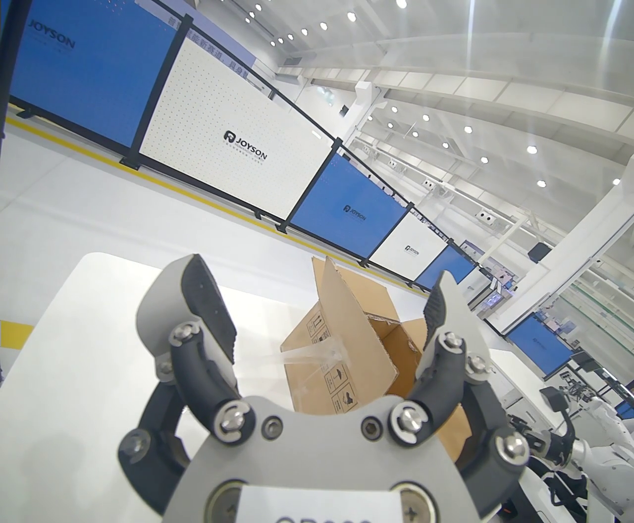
Query: In terms of distance to the camera, which is greater: the surface at (514, 341) or the surface at (550, 180)?
Options: the surface at (550, 180) | the surface at (514, 341)
Result: the surface at (550, 180)
Query: What depth does the camera see the surface at (564, 255) at?
Options: 1057 centimetres | 534 centimetres | 2089 centimetres | 270 centimetres
Result: 534 centimetres
Query: Which is nearer in depth, the surface at (174, 135) or the surface at (379, 228)?
Options: the surface at (379, 228) | the surface at (174, 135)
Result: the surface at (174, 135)
Query: dist the surface at (564, 255) to the surface at (217, 66)?
Options: 408 centimetres | 769 centimetres
Result: 769 centimetres
